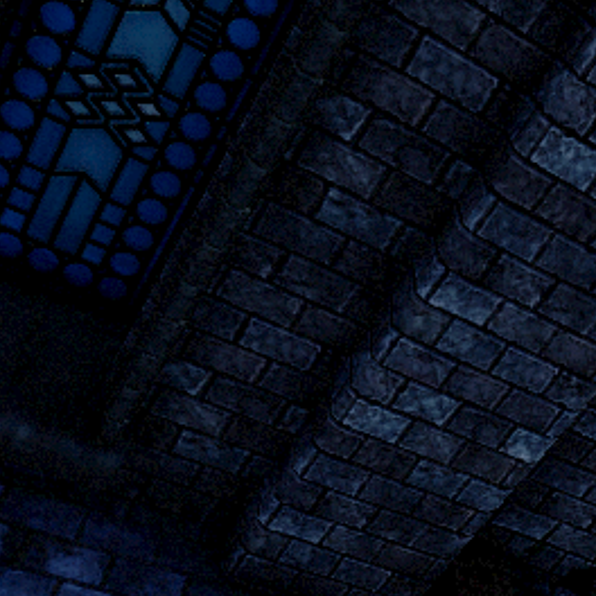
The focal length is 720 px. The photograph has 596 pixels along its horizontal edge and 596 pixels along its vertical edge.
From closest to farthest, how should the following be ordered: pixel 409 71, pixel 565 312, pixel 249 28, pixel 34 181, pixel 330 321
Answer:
pixel 409 71 → pixel 565 312 → pixel 249 28 → pixel 330 321 → pixel 34 181

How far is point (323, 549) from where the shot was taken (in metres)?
3.86

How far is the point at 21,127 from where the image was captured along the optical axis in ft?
11.6

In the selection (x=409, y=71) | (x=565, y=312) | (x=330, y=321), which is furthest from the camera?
(x=330, y=321)

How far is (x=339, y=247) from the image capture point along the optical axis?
3.22m

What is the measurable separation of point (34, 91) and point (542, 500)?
328cm

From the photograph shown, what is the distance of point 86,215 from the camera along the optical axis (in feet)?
12.3

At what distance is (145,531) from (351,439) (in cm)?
125

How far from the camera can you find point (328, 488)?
363cm

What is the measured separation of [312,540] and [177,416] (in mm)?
906

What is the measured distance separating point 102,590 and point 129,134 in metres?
2.07

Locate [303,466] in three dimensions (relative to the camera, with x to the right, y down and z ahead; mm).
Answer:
(66, 763, 3578)

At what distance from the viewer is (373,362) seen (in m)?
3.22

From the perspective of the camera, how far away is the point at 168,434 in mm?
3892

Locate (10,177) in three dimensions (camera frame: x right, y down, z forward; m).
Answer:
(-1.27, -0.59, 3.69)

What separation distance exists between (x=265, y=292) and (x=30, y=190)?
123 centimetres

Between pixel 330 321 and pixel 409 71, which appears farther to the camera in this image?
pixel 330 321

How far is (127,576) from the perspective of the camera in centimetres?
384

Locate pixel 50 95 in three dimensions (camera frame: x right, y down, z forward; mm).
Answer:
(-1047, -916, 3439)

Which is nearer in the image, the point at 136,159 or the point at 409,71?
the point at 409,71

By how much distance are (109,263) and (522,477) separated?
2.31 meters

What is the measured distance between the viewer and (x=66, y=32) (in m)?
3.27

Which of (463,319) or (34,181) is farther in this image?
(34,181)
